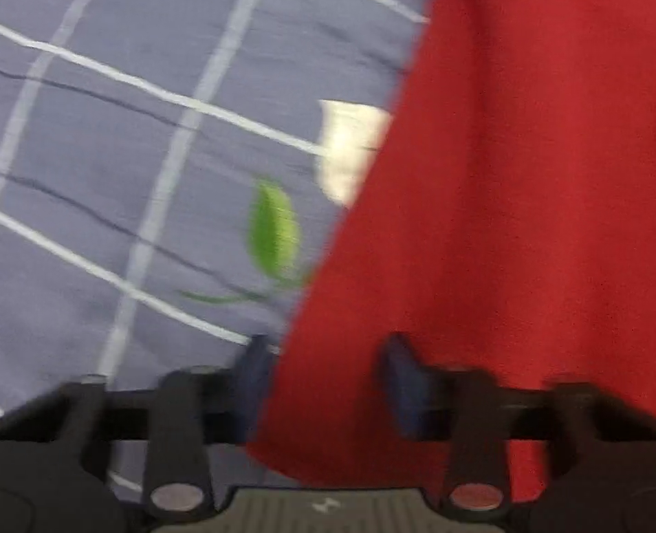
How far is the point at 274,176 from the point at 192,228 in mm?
33

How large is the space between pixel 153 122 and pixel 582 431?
0.158m

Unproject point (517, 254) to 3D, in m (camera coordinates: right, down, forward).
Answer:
(0.061, -0.003, 0.156)

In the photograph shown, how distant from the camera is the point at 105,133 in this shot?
0.165m

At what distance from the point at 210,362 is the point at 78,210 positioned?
7.1 cm

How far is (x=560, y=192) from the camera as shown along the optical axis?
0.517 feet

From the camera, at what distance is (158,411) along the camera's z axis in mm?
83

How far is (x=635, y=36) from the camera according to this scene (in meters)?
0.164

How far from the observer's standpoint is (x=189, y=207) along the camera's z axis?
0.545 feet

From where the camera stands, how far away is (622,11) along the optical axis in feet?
0.536

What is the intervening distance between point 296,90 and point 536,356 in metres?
0.121

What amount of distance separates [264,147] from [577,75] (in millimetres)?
116

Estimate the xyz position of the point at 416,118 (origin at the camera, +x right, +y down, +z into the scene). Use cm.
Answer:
(3.0, -4.9, 16.4)

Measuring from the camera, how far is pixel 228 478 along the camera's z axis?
161 millimetres

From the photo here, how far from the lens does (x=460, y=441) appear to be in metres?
0.076

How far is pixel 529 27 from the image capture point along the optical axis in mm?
157

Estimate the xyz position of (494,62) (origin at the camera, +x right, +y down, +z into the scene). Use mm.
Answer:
(58, -69, 159)
